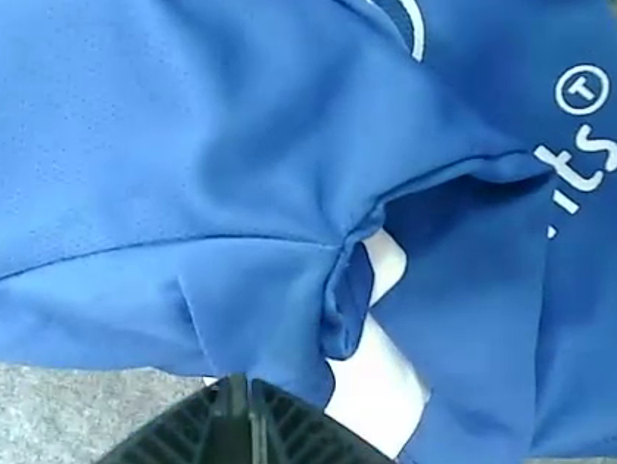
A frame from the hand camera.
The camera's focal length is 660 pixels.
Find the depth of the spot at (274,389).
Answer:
12.3 centimetres.
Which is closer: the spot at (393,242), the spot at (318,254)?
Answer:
The spot at (318,254).
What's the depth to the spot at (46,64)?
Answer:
12.9 centimetres.
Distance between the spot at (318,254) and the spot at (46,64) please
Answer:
6.4 centimetres.
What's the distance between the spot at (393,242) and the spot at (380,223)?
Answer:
1.8 centimetres.
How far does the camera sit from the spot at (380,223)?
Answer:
14.1 centimetres.
